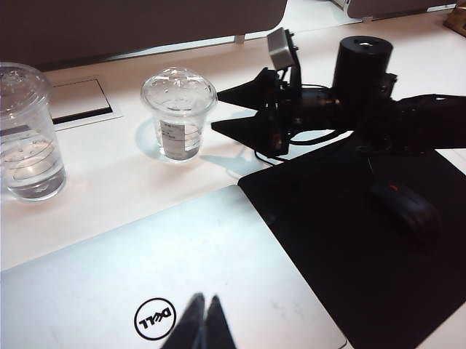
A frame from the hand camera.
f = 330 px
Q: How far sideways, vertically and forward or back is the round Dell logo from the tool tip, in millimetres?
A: left 75; down 205; forward 157
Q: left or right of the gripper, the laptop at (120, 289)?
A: left
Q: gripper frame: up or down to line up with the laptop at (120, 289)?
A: down
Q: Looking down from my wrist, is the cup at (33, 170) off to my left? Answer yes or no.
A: yes
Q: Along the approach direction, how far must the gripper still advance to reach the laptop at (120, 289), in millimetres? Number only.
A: 178
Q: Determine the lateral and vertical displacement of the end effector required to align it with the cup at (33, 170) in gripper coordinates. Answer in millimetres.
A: left 226; down 98
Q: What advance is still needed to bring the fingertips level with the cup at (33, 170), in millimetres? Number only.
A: 265
